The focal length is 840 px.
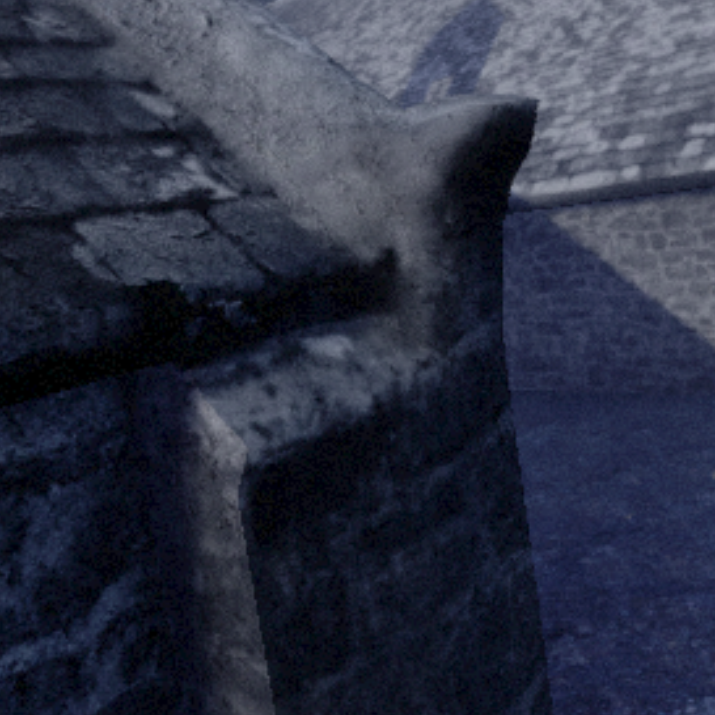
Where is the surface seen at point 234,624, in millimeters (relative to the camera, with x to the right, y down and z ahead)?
(-306, 660, 2120)

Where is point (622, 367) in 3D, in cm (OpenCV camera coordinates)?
(370, 12, 1171)

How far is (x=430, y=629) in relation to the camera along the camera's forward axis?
2473mm

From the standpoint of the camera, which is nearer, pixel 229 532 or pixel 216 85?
pixel 229 532

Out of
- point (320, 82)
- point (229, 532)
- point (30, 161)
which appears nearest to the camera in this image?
point (229, 532)

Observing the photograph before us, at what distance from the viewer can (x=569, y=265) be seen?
39.0 feet

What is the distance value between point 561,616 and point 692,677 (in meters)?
1.09

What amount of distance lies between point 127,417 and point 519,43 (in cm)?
1386

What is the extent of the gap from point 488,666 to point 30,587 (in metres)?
1.50

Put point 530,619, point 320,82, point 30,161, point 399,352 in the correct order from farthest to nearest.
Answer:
point 530,619, point 320,82, point 399,352, point 30,161

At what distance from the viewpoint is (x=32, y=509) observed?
6.47ft

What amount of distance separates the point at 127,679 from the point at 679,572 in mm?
5274

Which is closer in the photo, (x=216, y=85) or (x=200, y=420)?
(x=200, y=420)

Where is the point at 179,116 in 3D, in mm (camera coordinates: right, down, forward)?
(-593, -807, 2761)

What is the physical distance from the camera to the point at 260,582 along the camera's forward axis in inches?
80.8

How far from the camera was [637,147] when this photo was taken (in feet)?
36.7

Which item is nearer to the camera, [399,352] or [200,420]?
[200,420]

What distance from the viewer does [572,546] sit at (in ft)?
23.5

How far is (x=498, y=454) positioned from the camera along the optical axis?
2.81 metres

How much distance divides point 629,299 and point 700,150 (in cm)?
215

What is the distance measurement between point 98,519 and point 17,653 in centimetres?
34

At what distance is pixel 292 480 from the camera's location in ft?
6.93

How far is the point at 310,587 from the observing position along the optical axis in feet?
7.09
